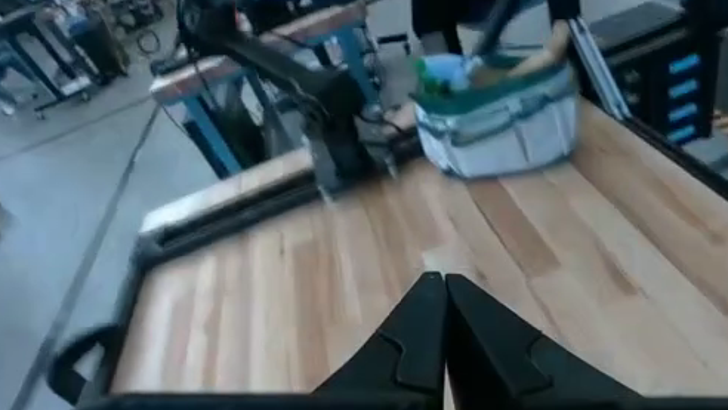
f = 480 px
**Looking at this photo, is the spot at pixel 73,83 or the wooden handle near 552,43 farther from where the picture was taken?**
the spot at pixel 73,83

**Need to know the nearer one: the spot at pixel 671,6 or the spot at pixel 409,225.**
the spot at pixel 409,225

**What's the z-distance of the spot at pixel 51,91 from the camera (m)? A rough figure will do.**
5.04 metres

**Seen from the camera, which is farther off, the spot at pixel 265,391 or the spot at pixel 136,336?**
the spot at pixel 136,336

**Please tell me the depth of the spot at pixel 459,225 as seen from the camera. [m] A rough figure will do.**
0.60 metres

